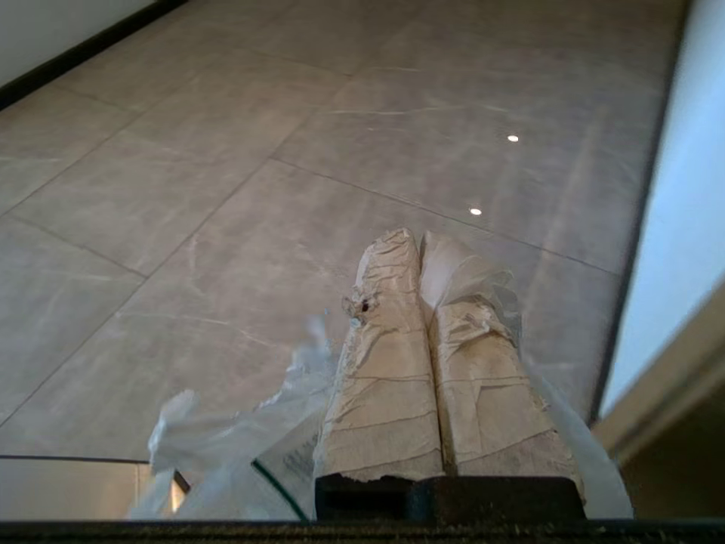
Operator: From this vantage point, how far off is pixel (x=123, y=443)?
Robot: 76.0 cm
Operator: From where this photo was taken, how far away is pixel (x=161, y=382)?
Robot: 82.3 cm
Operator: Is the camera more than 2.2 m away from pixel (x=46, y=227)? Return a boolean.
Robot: false
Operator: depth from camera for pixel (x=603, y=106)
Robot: 132.7 cm
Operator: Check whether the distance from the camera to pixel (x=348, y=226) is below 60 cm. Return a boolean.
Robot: false
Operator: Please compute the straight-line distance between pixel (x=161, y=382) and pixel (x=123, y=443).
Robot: 10.7 cm
